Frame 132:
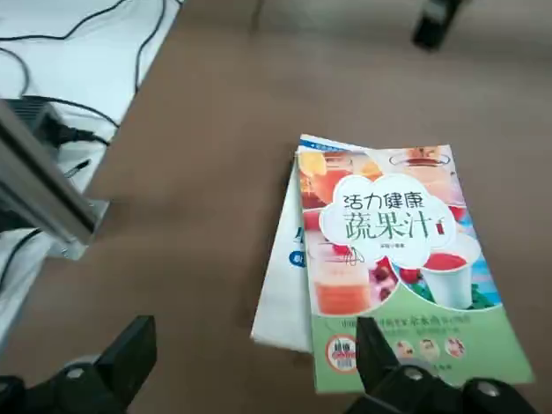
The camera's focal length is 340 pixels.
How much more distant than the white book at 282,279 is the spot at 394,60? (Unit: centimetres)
24.5 cm
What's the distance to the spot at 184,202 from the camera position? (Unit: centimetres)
41.9 cm
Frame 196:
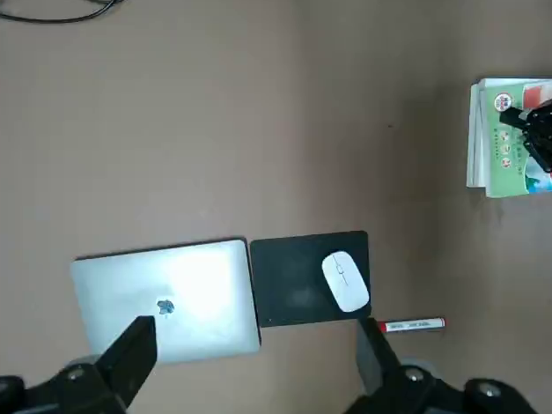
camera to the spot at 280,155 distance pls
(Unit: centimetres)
58.0 cm
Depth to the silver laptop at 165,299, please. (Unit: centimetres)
59.9 cm
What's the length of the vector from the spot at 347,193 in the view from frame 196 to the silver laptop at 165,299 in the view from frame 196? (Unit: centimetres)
36.8 cm
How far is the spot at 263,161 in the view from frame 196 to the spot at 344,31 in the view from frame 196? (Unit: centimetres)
24.9 cm
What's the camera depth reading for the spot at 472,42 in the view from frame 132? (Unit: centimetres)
60.5 cm
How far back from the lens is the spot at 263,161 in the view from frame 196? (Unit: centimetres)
58.0 cm
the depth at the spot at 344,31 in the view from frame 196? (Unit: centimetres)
55.6 cm
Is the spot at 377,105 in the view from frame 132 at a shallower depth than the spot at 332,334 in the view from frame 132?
No
